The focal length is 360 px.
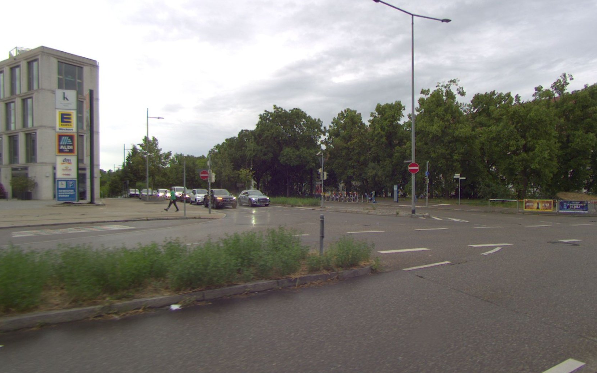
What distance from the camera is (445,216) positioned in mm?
18181

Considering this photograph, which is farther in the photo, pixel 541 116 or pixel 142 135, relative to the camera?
pixel 142 135

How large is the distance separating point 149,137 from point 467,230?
4069cm

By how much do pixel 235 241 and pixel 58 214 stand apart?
18.3 metres

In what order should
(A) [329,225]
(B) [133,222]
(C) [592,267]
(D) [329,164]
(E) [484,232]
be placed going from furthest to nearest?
1. (D) [329,164]
2. (B) [133,222]
3. (A) [329,225]
4. (E) [484,232]
5. (C) [592,267]

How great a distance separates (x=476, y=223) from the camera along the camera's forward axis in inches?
581

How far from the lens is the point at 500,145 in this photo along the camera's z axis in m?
33.7

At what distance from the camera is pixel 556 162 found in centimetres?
3788

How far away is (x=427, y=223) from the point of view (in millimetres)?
14501

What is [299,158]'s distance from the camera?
49728mm

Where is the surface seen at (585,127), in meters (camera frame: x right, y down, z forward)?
(30.68, -6.08, 38.70)

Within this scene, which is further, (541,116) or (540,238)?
(541,116)

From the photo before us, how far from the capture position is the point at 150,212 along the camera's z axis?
20755 millimetres

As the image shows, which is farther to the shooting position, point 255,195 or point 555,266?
point 255,195

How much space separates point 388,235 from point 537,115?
3065cm

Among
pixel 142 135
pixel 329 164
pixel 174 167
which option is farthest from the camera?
pixel 174 167

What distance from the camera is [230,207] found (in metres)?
27.4

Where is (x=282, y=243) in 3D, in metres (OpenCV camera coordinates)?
(-0.29, 1.00, 6.53)

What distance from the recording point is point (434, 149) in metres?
38.8

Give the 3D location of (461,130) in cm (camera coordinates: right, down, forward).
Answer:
(1678, -554, 3715)

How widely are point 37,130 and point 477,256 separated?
45805 mm

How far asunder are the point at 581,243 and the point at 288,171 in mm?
47952

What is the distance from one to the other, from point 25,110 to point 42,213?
95.2 ft
